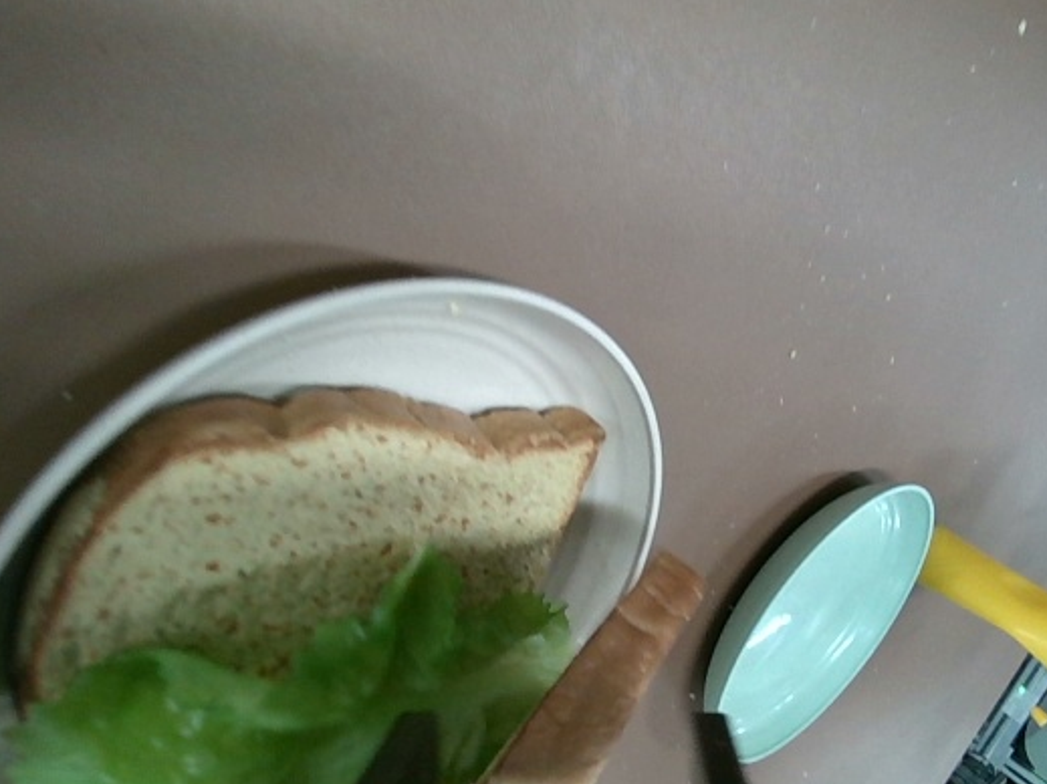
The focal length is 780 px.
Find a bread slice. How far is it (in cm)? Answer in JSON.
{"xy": [237, 523], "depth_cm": 18.1}
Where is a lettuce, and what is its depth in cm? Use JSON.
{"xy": [160, 740], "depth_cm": 17.3}
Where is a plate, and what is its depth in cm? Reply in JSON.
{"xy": [824, 599], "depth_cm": 50.2}
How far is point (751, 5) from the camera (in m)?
0.238
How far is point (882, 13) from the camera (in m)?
0.280
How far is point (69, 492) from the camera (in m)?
0.161
